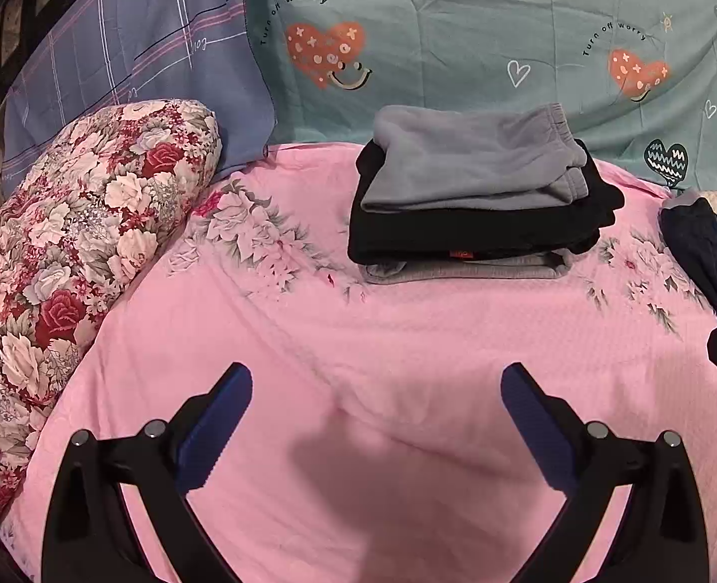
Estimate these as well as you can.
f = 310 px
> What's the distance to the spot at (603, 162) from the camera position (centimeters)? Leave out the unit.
38.8
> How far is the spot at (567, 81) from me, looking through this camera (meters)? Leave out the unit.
0.342
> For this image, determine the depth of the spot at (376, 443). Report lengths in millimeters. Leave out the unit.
200
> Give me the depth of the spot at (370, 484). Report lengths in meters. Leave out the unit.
0.178
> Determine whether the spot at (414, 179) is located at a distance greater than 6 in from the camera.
Yes.
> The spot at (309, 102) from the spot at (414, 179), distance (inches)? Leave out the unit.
15.3
